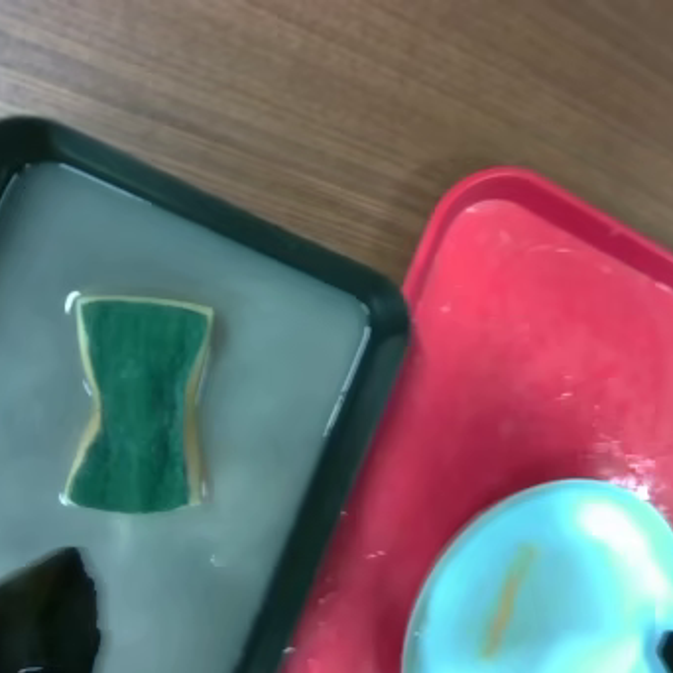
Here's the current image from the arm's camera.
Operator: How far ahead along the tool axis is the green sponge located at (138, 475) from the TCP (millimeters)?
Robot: 145 millimeters.
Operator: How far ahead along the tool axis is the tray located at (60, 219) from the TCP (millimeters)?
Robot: 200 millimeters.
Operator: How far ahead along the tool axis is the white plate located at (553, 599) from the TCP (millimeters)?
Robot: 193 millimeters.
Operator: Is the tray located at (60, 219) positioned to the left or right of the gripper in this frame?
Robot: Left!
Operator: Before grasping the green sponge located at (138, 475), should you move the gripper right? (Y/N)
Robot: N
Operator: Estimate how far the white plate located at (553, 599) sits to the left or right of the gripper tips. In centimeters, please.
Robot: Estimate: 8.5 centimeters to the right.
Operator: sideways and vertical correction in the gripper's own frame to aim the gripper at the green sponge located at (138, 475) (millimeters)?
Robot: Shift 110 millimeters to the left and 89 millimeters down.
